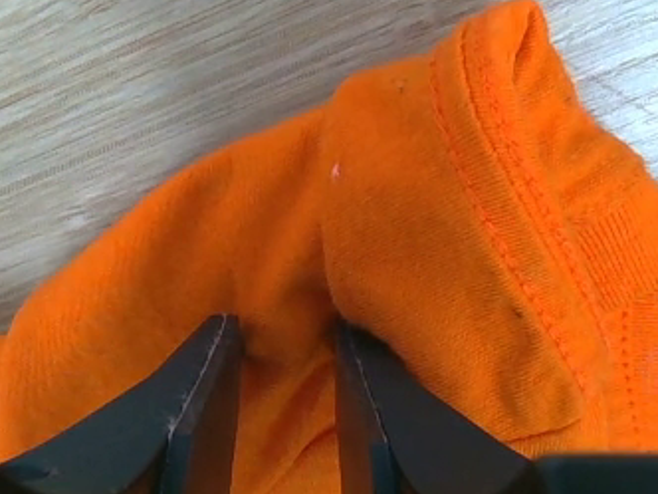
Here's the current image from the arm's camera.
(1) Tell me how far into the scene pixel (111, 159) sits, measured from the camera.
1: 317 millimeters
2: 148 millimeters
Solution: 2
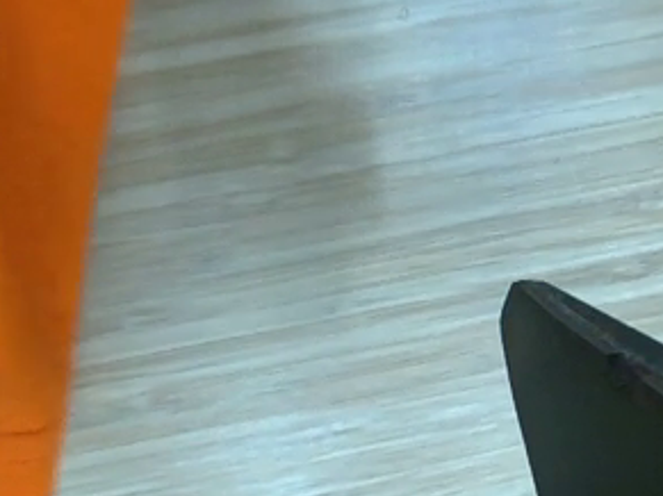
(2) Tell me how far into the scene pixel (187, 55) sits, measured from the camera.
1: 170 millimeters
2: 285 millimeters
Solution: 1
